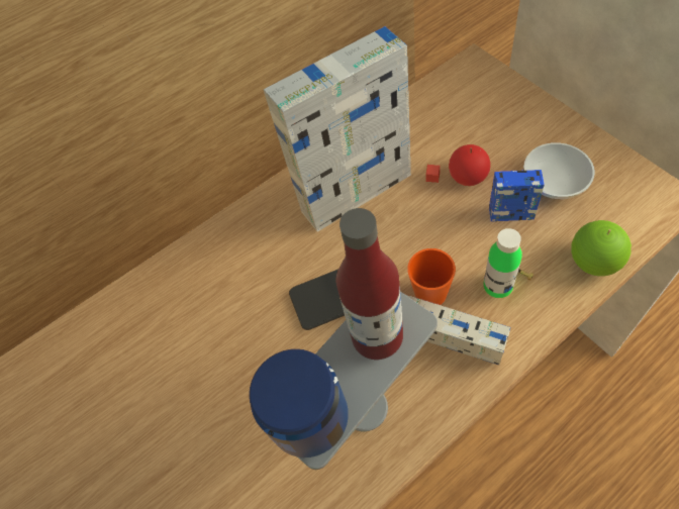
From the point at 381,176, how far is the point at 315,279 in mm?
199

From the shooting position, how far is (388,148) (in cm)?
88.9

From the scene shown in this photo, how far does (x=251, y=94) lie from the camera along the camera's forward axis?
112.1 cm

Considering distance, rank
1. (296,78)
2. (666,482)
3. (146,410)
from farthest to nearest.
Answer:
(666,482) > (146,410) > (296,78)

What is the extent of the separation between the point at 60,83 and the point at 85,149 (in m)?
0.128

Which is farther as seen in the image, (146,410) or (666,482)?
(666,482)

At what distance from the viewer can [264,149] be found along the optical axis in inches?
49.00

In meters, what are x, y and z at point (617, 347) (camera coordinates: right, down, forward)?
(0.811, 0.273, 1.630)

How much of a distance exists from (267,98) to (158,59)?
0.310 metres

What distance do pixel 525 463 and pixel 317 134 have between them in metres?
1.216

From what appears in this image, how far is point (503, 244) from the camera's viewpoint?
737mm

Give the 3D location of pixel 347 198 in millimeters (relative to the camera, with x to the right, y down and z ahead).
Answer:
(13, -89, 921)

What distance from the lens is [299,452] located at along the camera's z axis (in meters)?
0.580

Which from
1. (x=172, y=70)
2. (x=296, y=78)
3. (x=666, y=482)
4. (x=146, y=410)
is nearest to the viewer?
(x=296, y=78)

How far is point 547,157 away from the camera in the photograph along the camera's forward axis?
0.949 m

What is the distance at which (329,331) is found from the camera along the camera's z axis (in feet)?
2.785

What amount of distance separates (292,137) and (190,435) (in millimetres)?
422

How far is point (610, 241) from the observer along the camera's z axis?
0.782 meters

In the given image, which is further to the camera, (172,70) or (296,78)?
(172,70)

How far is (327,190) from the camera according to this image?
878 millimetres

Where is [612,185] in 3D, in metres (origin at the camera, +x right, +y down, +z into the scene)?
(0.448, -0.114, 0.918)

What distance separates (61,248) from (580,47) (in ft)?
3.439
